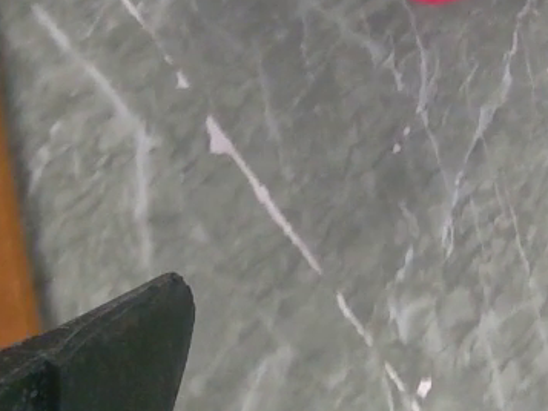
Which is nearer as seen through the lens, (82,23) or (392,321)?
(392,321)

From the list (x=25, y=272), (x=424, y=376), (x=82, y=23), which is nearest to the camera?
(x=424, y=376)

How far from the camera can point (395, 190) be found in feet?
1.104

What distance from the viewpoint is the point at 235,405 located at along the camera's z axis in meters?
0.333

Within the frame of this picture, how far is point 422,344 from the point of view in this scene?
12.70 inches

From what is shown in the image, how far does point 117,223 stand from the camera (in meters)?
0.357

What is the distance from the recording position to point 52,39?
0.378 m

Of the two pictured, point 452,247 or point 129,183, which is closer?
point 452,247

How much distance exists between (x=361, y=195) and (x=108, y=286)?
0.441ft

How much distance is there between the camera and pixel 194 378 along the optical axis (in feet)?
1.110

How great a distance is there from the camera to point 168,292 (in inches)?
5.61

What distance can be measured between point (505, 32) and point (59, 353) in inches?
11.98

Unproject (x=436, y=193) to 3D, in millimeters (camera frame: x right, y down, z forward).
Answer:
(84, -6, 333)

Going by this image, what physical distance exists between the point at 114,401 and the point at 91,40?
29.3 centimetres

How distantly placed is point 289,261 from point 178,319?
0.194 m

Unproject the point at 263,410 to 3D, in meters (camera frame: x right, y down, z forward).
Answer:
(-0.004, 0.100, 0.331)

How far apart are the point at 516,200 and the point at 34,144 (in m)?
0.250

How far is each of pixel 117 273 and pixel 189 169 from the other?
6.3 cm

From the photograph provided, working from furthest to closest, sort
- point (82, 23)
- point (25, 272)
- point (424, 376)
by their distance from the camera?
point (82, 23), point (25, 272), point (424, 376)

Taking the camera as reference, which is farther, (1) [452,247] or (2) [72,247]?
(2) [72,247]

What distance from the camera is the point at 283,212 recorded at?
344mm

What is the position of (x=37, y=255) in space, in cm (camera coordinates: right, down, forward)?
(-11.5, 2.5, 36.0)

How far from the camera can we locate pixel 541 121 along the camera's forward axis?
0.330 m
